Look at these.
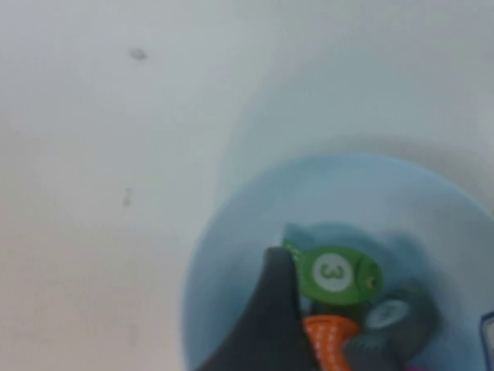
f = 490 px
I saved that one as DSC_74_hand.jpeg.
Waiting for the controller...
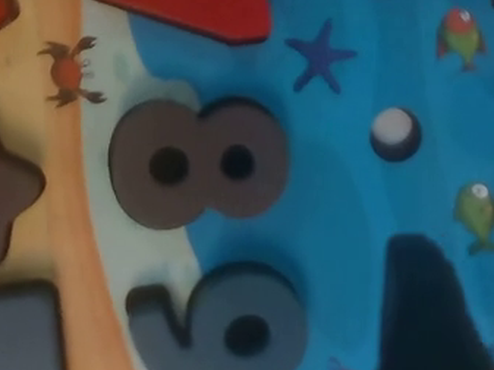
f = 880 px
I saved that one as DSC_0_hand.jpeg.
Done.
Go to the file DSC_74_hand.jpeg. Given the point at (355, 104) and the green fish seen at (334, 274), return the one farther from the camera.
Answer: The point at (355, 104).
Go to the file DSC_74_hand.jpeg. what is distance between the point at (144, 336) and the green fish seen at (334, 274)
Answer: ~0.087 m.
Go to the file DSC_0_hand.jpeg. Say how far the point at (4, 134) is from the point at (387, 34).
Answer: ~0.088 m.
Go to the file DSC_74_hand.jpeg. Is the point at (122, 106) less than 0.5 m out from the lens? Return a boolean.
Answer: True
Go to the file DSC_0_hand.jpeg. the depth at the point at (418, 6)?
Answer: ~0.200 m.
